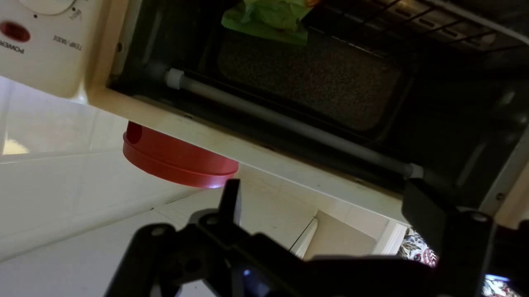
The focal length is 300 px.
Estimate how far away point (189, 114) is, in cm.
19.7
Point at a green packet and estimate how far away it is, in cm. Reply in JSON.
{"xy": [267, 19], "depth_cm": 26.1}
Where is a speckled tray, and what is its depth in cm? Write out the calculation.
Pixel: (324, 74)
Endpoints: (225, 36), (388, 101)
Apparent size = sqrt((388 - 225)^2 + (101 - 36)^2) = 175 px
Physical size ≈ 22.9 cm
Distance from the camera = focal length * physical size / apparent size = 300 * 22.9 / 175 = 39.3 cm
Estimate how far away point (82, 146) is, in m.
0.424
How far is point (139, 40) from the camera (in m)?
0.199
